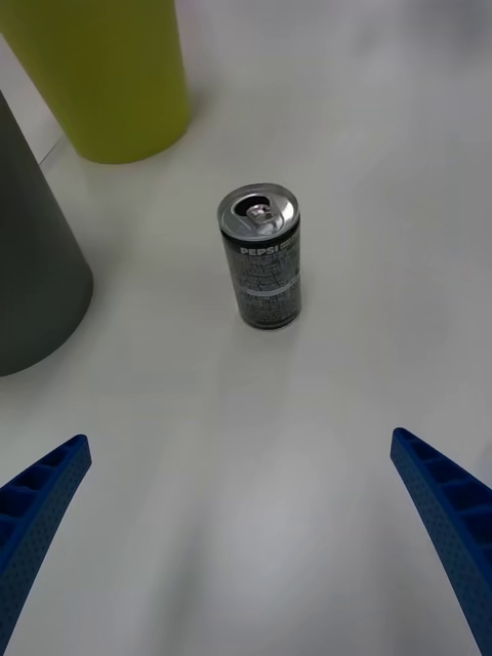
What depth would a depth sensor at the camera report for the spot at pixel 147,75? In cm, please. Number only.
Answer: 41.0
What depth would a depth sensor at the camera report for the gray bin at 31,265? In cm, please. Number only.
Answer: 28.3
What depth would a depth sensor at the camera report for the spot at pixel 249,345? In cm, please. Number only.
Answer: 32.0
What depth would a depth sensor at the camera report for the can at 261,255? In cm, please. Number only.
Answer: 25.1
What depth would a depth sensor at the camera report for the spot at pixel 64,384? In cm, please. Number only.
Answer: 32.3
